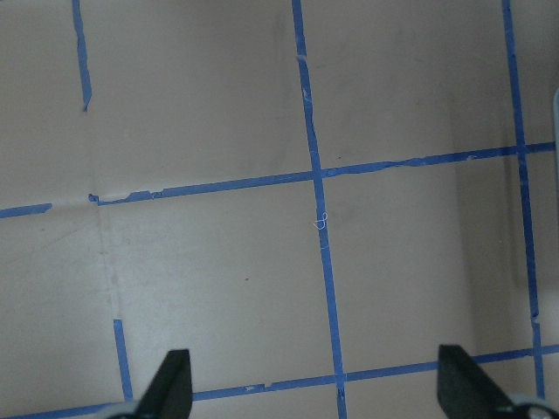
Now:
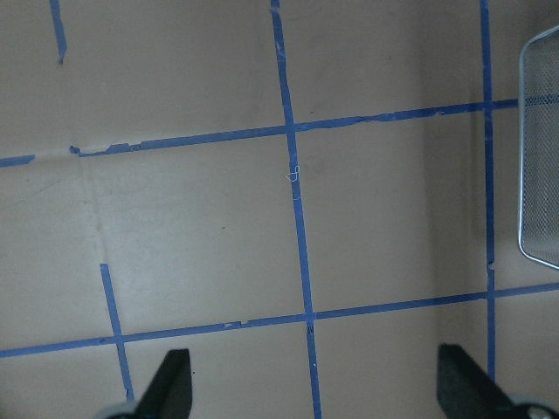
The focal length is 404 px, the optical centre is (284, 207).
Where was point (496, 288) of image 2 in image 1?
[543, 344]
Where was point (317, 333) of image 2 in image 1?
[349, 397]
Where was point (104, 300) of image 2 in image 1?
[116, 360]
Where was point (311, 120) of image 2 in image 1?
[339, 166]
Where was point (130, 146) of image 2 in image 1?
[151, 193]
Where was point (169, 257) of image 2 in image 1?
[187, 311]
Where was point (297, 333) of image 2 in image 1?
[326, 398]
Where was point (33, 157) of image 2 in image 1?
[50, 206]
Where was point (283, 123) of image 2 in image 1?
[310, 169]
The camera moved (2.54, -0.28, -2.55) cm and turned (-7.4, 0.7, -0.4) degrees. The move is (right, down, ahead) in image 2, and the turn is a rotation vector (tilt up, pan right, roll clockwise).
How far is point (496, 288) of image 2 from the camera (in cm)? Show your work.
Match in image 1: (543, 344)
Lens distortion: small
Without the rotation = (543, 344) rotated by (7.4, -0.7, 0.4) degrees = (527, 289)
Disparity in x = 527 - 496 = 31 px
Pixels from centre = 527 - 284 = 243 px
Depth = (focal length · move right - pixels from centre · move ahead) / disparity = (404 · 2.54 - 243 · (-2.55)) / 31 = (1026.16 - (-619.65)) / 31 = 1645.81 / 31 = 53.1 cm
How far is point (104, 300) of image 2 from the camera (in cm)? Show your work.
Match in image 1: (116, 360)
Lens distortion: small
Without the rotation = (116, 360) rotated by (7.4, -0.7, 0.4) degrees = (116, 302)
Disparity in x = 116 - 104 = 12 px
Pixels from centre = 116 - 284 = -168 px
Depth = (focal length · move right - pixels from centre · move ahead) / disparity = (404 · 2.54 - (-168) · (-2.55)) / 12 = (1026.16 - 428.4) / 12 = 597.76 / 12 = 49.8 cm
